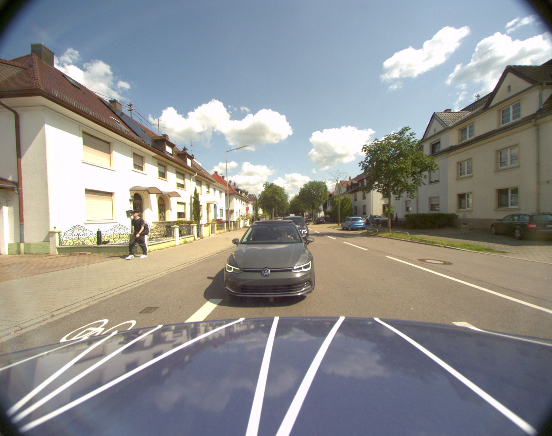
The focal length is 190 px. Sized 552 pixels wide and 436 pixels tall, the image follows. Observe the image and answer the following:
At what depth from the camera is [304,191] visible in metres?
48.0

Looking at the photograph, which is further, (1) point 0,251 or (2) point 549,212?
(2) point 549,212

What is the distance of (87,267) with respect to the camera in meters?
6.35

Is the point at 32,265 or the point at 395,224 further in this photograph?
the point at 395,224

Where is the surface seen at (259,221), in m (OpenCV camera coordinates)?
(-4.37, 0.29, 47.44)

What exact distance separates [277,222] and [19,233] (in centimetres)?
3820

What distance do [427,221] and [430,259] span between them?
14.0 metres

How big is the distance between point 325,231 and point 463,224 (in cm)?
1246

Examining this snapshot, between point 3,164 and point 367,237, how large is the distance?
1982 centimetres

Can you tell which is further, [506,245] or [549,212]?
[549,212]

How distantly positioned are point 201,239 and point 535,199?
22.1 metres

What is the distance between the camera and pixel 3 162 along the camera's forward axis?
25.7 ft

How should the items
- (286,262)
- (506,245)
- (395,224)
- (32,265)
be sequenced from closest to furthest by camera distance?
(286,262) → (32,265) → (506,245) → (395,224)

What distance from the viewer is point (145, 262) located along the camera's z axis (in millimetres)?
7133

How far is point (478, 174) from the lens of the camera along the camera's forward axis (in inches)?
637

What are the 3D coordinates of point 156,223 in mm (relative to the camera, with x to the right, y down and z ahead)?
(-8743, 267, 14092)

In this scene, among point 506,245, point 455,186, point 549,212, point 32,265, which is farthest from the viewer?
point 455,186

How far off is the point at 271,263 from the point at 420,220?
20372 mm

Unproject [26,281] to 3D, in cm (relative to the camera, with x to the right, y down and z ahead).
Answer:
(-639, 158, 496)

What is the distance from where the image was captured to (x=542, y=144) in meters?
12.1

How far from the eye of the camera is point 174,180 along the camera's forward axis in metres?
17.3

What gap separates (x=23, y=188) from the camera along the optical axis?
785 cm

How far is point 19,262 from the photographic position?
717 centimetres
